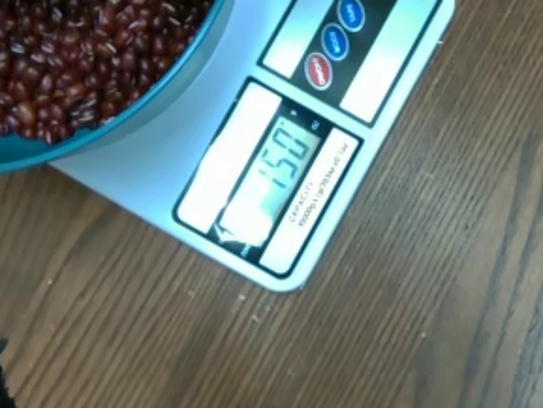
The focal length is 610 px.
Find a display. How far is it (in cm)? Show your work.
Position in the image: (279, 164)
Opposite edges: (238, 239), (300, 125)
Span in the image = √((300 − 238)² + (239 − 125)²) = 130 px
True span ≈ 5.4 cm
Distance from the camera = focal length × true span / span in the image = 610 × 5.4 / 130 = 25.3 cm
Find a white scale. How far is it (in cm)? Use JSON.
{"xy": [237, 170], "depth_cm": 25.4}
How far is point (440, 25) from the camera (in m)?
0.26
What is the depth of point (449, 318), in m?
0.26
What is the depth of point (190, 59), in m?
0.18
